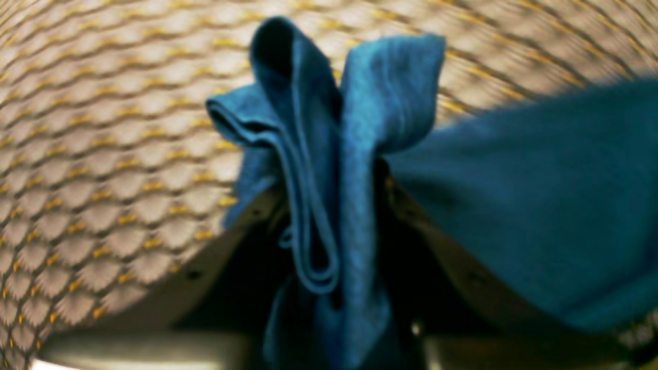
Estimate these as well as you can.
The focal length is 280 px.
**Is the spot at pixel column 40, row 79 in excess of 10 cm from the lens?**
Yes.

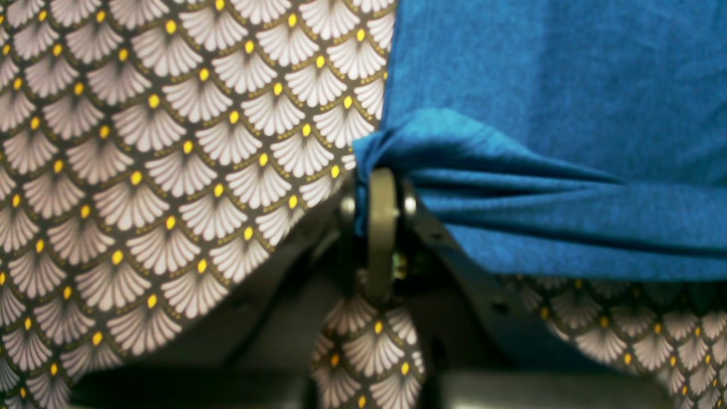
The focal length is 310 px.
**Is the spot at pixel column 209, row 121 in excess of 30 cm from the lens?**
No.

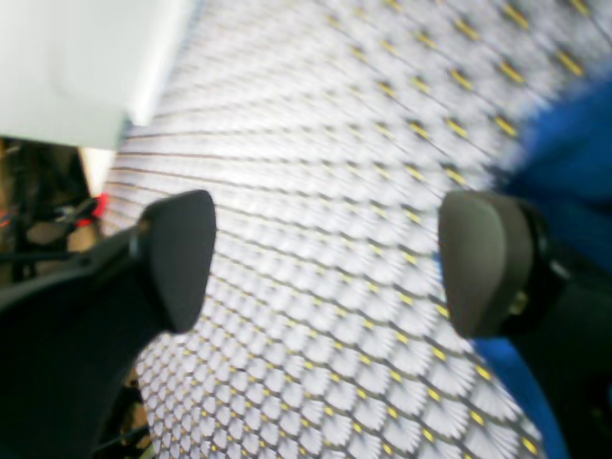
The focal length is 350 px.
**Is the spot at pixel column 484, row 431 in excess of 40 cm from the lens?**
No.

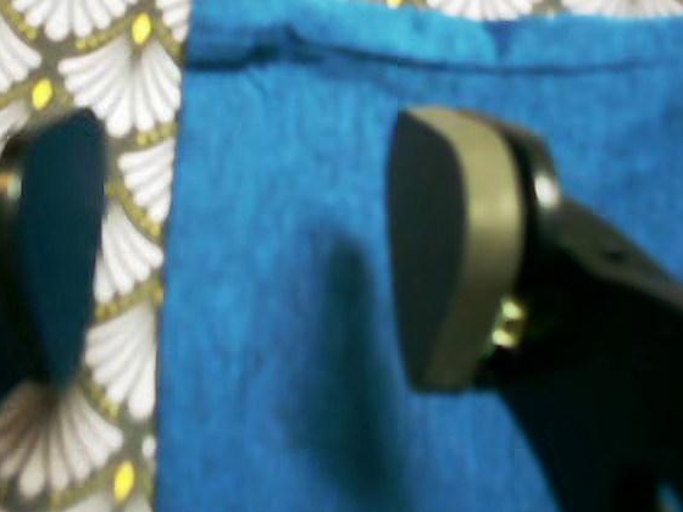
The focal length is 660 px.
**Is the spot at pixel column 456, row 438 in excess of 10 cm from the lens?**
Yes.

